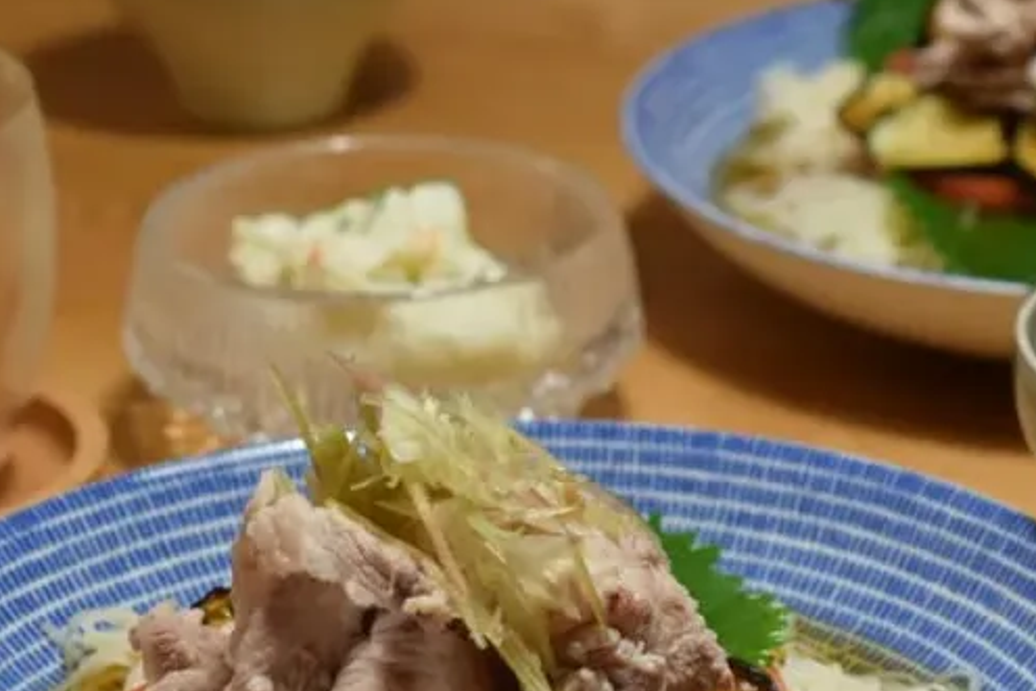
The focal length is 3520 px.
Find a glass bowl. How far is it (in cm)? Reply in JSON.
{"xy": [385, 332], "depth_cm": 70.1}
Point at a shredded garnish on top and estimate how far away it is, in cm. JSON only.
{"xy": [477, 525], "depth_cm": 53.7}
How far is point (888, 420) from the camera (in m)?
0.744
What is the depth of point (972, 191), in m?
0.783
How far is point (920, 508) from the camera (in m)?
0.632
